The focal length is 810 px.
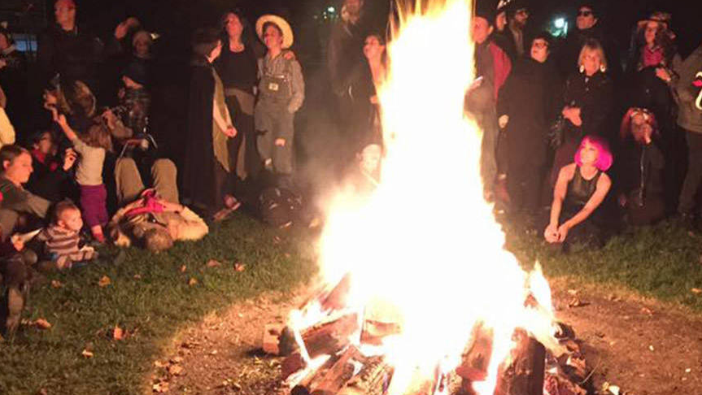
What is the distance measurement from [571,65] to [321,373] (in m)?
8.17

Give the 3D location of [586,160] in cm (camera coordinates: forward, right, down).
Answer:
(1036, 308, -49)

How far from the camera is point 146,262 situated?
32.8ft

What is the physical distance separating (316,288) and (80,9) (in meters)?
30.4

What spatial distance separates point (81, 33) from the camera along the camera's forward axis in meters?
13.1

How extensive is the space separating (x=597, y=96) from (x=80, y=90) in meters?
7.24

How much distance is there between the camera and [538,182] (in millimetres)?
12005

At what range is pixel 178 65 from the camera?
41.3 ft

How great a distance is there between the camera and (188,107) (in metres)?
12.4

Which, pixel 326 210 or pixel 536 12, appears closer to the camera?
pixel 326 210

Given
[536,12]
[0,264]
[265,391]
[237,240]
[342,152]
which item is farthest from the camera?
[536,12]

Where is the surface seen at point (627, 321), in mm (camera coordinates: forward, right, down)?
(8255, 2898, 1301)

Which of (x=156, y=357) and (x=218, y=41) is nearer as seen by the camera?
(x=156, y=357)

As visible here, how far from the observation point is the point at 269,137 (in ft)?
43.7

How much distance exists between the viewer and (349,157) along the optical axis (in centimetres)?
1357

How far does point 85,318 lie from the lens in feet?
27.1

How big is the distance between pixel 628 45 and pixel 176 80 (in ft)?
25.1

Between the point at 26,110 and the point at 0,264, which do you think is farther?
the point at 26,110

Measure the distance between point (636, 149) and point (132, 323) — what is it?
7.56m

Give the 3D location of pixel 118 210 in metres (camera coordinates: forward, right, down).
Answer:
(11.08, -3.10, 0.18)

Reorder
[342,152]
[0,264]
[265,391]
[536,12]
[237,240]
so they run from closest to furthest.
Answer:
[265,391] < [0,264] < [237,240] < [342,152] < [536,12]

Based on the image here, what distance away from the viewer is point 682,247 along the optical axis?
33.4 feet

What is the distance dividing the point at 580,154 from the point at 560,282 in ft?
6.26
